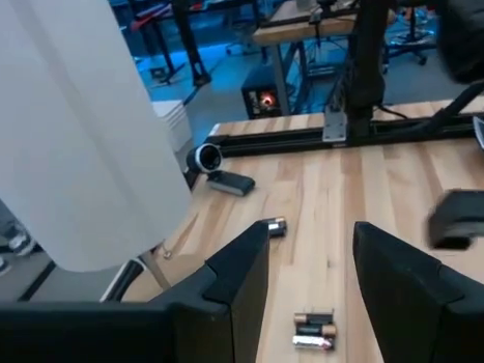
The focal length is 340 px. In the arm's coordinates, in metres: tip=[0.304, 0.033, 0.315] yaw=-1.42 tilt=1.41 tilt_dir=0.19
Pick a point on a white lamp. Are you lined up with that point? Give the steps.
White lamp: at (54, 126)
Where the gripper would land, going straight down: below the picture
Offset right in the picture ≈ -0.177 m
Offset up in the picture ≈ 0.144 m
Picture right, in the arm's axes = (cos(yaw), sin(yaw)) = (cos(-1.42), sin(-1.42)) = (0.150, -0.989)
Picture up, in the arm's axes = (-sin(yaw), cos(yaw)) = (0.989, 0.150)
Move = offset right * picture right + offset up * picture up = -0.177 * (0.150, -0.989) + 0.144 * (0.989, 0.150) = (0.116, 0.197) m
Target = tip + move = (0.304, 0.033) + (0.116, 0.197) = (0.420, 0.230) m
Length of the move = sqrt(0.116^2 + 0.197^2) = 0.229 m
Lined up (within 0.02 m)? 0.229 >= 0.02, so no
